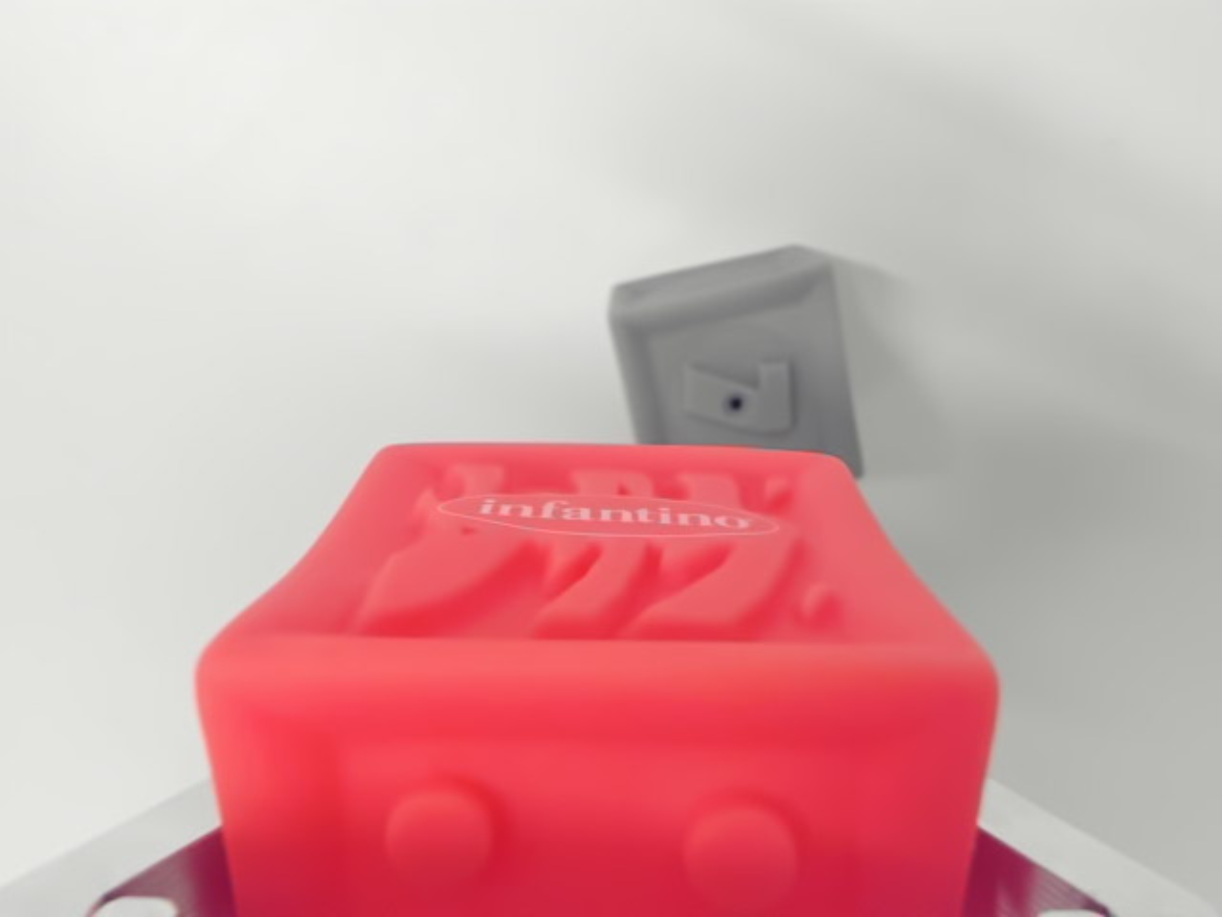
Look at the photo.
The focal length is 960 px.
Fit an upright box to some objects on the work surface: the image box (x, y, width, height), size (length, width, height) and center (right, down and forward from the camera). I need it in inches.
gray rubber block: [609, 246, 254, 230], [2.1, 2.0, 2.1], [1.2, -1.1, 10.2] in

